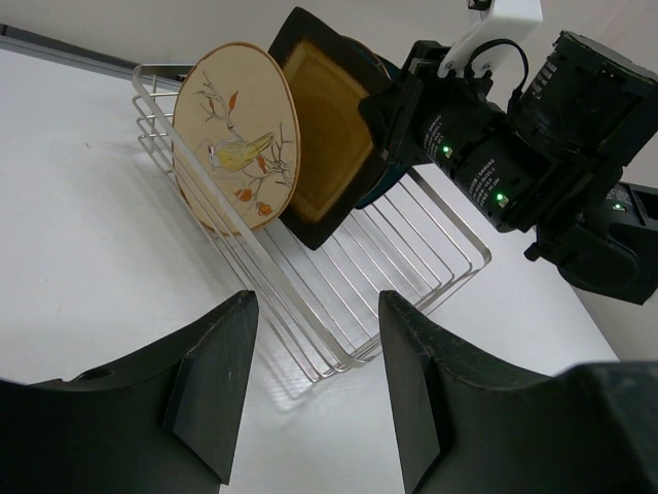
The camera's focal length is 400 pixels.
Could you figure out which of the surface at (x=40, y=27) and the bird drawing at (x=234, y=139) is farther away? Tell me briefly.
The surface at (x=40, y=27) is farther.
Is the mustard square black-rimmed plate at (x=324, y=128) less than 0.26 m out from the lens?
No
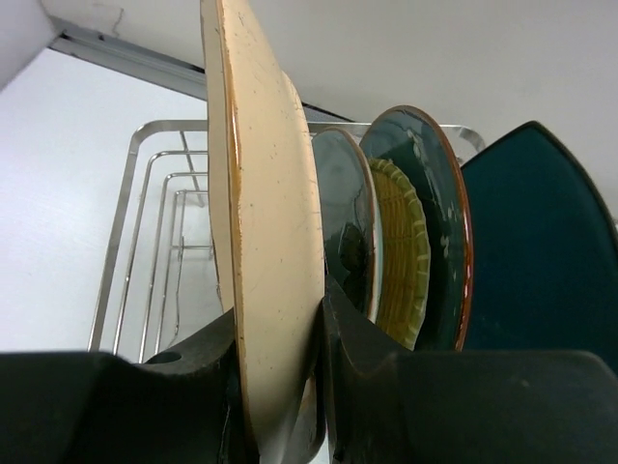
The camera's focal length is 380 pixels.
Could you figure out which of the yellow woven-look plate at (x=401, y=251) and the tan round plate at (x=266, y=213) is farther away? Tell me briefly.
The yellow woven-look plate is farther.
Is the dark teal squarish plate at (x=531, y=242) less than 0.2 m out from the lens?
No
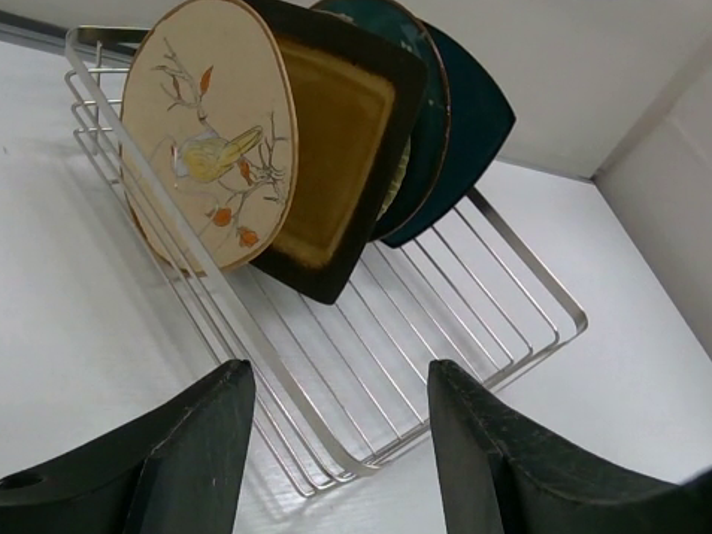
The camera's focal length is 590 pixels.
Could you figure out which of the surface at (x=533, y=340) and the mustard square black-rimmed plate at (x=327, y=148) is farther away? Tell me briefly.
The surface at (x=533, y=340) is farther.
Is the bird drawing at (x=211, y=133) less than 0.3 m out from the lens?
No
